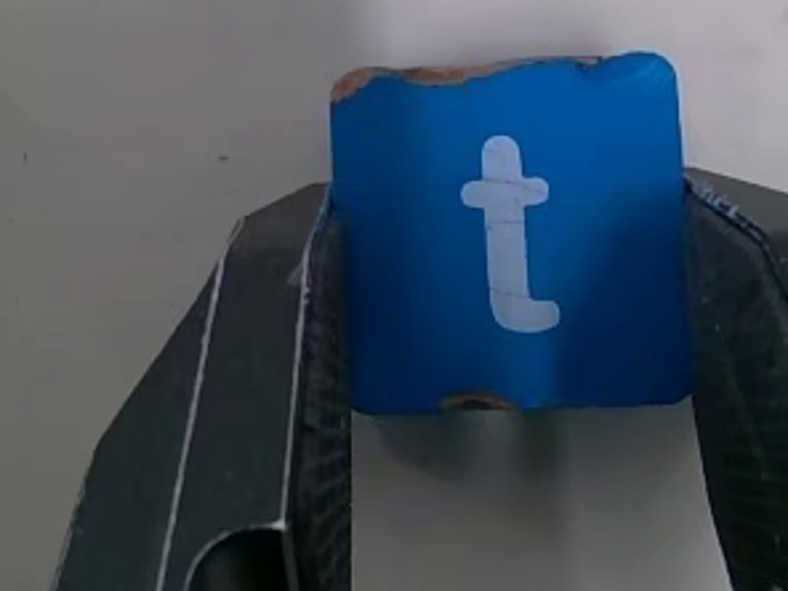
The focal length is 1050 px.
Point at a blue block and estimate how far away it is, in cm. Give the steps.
Location: (512, 211)
Edge pixels: (503, 68), (518, 405)
Apparent span = √((518 - 503)² + (405 - 68)²) = 337 px
Real span ≈ 3.0 cm
Depth = focal length · real span / apparent span = 1050 · 3.0 / 337 = 9.3 cm
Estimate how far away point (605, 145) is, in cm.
9.4
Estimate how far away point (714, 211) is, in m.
0.089
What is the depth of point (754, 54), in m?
0.110
